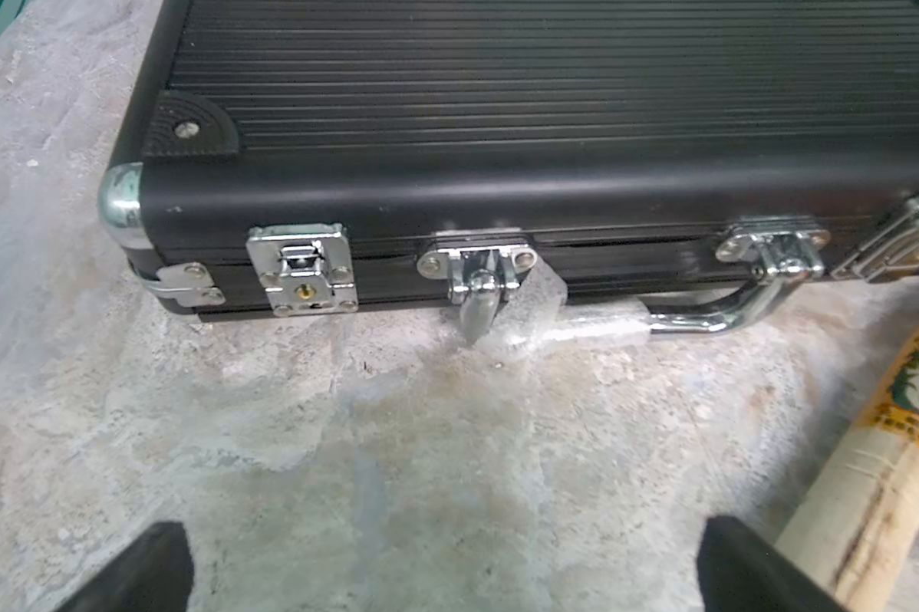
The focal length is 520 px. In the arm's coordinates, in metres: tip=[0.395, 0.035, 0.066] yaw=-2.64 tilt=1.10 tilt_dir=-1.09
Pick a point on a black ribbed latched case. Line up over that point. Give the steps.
Black ribbed latched case: at (608, 58)
Where the gripper would land: (435, 571)
Offset right in the picture: about 0.056 m
Offset up in the picture: about 0.133 m
Picture right, in the arm's axes = (cos(yaw), sin(yaw)) = (cos(-2.64), sin(-2.64)) = (-0.877, -0.481)
Picture up, in the arm's axes = (-sin(yaw), cos(yaw)) = (0.481, -0.877)
Move = offset right * picture right + offset up * picture up = 0.056 * (-0.877, -0.481) + 0.133 * (0.481, -0.877) = (0.015, -0.144) m
New position = tip + move = (0.395, 0.035) + (0.015, -0.144) = (0.410, -0.109) m
Distance to move = sqrt(0.015^2 + (-0.144)^2) = 0.145 m
Lined up before the move (within 0.02 m)? 0.145 >= 0.02, so no
